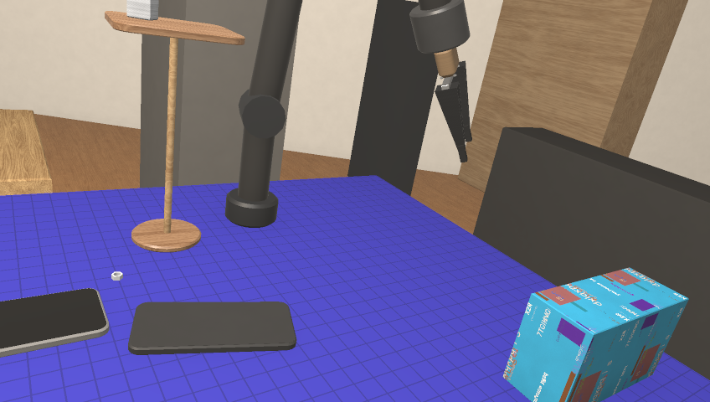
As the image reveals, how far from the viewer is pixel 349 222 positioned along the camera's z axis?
0.769m

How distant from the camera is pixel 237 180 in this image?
1.494 m

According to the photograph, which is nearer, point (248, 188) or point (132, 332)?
point (132, 332)

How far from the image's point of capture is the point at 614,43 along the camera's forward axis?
237.7 centimetres

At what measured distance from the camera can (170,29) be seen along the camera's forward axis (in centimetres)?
48.6

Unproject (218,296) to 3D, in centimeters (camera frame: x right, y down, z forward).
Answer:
(-14.3, 10.1, 53.2)

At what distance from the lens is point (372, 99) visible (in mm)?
2698

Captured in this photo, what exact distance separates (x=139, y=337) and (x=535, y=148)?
1329mm

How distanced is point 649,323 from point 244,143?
0.501 m

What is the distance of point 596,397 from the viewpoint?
46.7 centimetres

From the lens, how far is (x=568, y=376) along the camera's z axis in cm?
42.8

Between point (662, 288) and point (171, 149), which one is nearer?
point (662, 288)

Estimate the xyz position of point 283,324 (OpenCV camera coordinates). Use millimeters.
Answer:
(-70, 121, 494)

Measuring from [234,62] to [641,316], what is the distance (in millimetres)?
1170

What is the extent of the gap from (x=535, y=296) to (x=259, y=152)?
390mm

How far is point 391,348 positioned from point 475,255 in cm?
28.2

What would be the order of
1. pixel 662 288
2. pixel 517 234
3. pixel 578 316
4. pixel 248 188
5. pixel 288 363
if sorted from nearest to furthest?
1. pixel 578 316
2. pixel 288 363
3. pixel 662 288
4. pixel 248 188
5. pixel 517 234

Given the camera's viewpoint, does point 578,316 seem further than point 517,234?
No

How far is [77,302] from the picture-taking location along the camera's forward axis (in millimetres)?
472

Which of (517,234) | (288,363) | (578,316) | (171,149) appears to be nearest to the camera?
(578,316)

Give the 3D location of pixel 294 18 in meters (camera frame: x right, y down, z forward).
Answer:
(-0.074, -0.223, 0.618)

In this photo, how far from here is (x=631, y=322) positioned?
0.440m

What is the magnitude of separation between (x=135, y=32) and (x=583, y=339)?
1.577 feet
